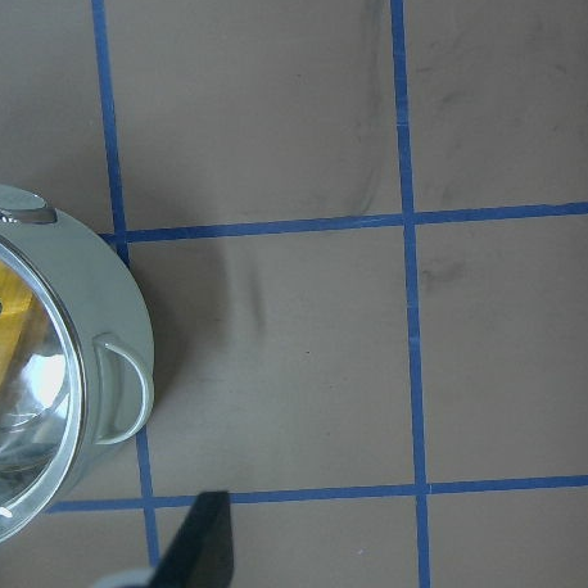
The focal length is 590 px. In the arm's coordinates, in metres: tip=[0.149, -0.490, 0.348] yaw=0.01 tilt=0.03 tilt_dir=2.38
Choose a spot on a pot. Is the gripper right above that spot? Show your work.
Pot: pixel (105, 307)
Going straight down, the gripper lands at: (389, 319)
Error right in the image ≈ -0.208 m
Error up in the image ≈ 0.023 m
Image right, in the arm's axes = (cos(yaw), sin(yaw)) = (cos(0.01), sin(0.01)) = (1.000, 0.010)
Image up, in the arm's axes = (-sin(yaw), cos(yaw)) = (-0.010, 1.000)
Move = error right × image right + error up × image up = -0.208 × (1.000, 0.010) + 0.023 × (-0.010, 1.000) = (-0.208, 0.021) m
New position = tip + move = (0.149, -0.490) + (-0.208, 0.021) = (-0.059, -0.469) m
Length of the move = √((-0.208)² + 0.021²) = 0.209 m
Lined up (within 0.02 m)? 0.209 ≥ 0.02, so no
